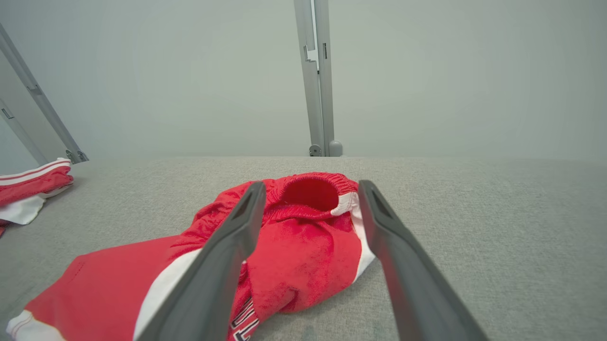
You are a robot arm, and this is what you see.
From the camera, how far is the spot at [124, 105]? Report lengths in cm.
Around 76.1 centimeters

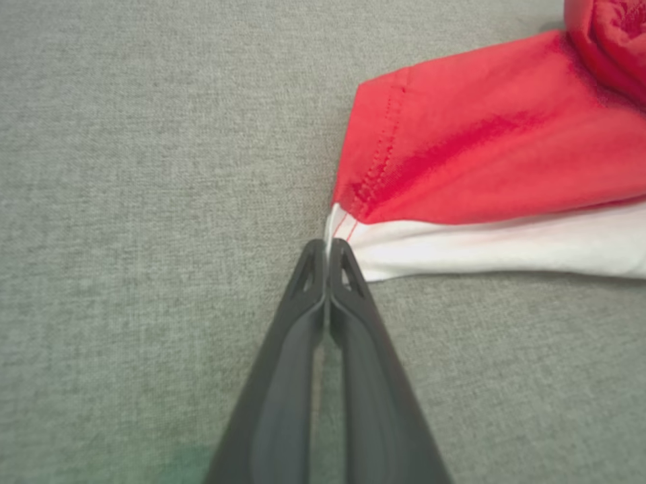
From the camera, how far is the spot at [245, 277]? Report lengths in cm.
Around 9.8 centimeters

